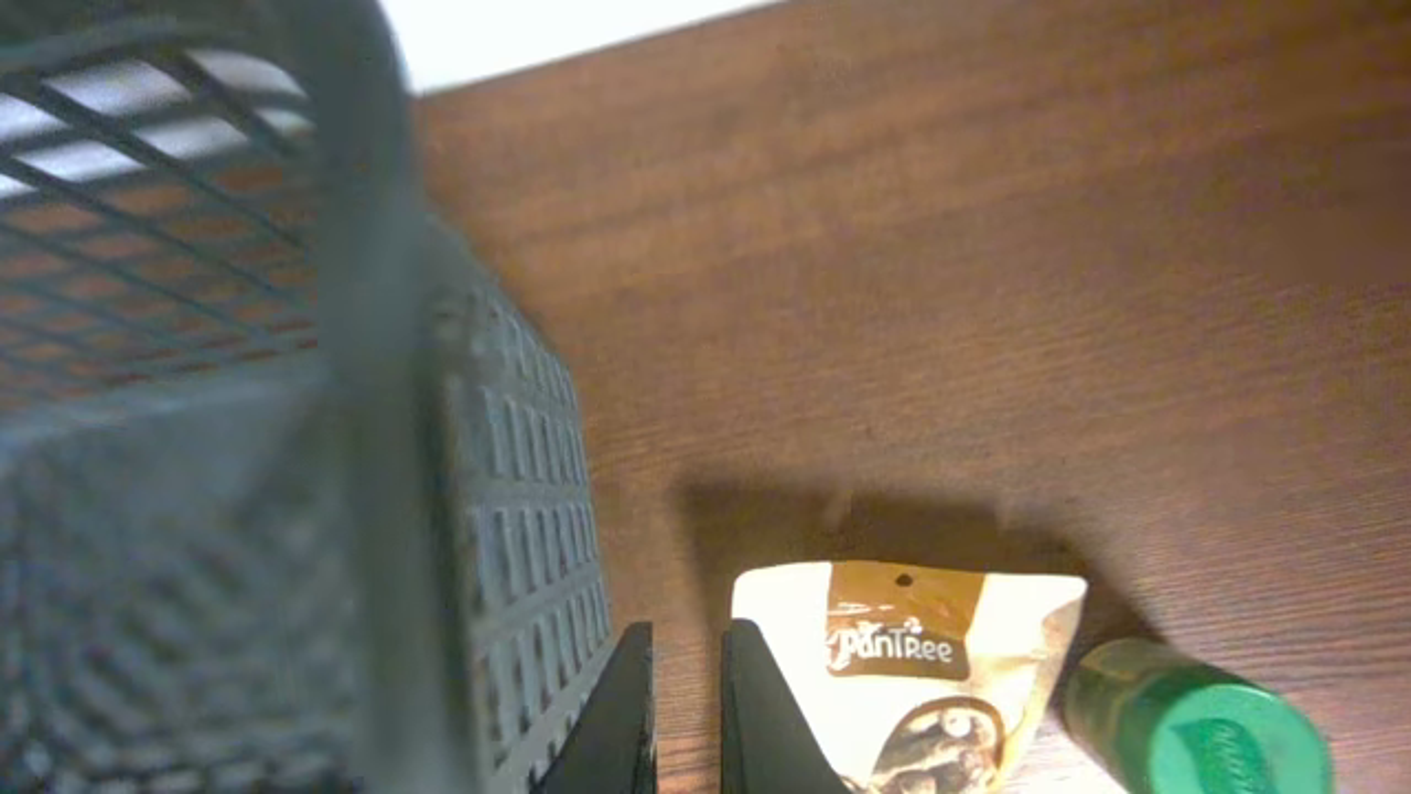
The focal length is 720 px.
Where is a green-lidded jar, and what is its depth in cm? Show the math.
Pixel: (1187, 731)
Edges: (1065, 716), (1304, 716)
Span in the image = 1304 - 1065 = 239 px
Physical span: about 9.6 cm
Distance from the camera = focal length * physical span / span in the image = 720 * 9.6 / 239 = 28.9 cm
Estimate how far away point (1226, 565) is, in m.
0.351
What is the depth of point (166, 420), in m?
0.393
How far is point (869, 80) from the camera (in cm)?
40.2
